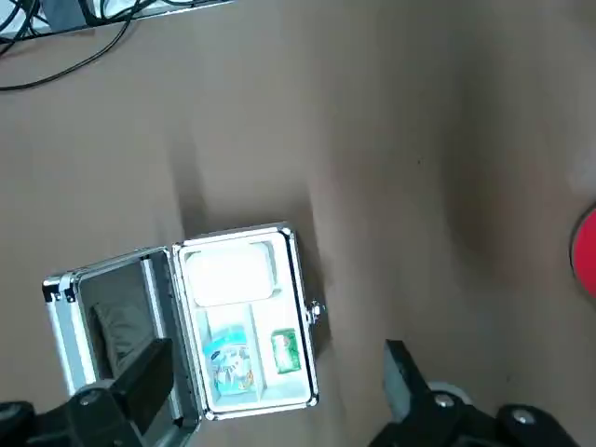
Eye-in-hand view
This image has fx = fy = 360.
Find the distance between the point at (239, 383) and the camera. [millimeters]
Around 514mm
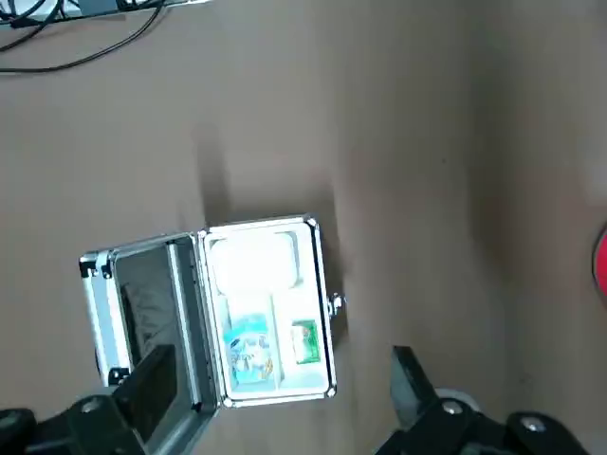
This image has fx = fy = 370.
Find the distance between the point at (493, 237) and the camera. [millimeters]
Around 601mm
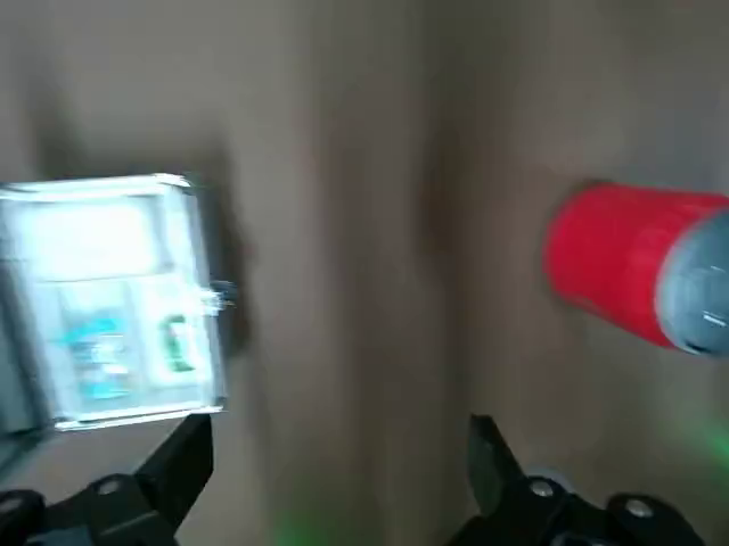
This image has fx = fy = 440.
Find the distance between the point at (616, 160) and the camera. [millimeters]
Around 614mm
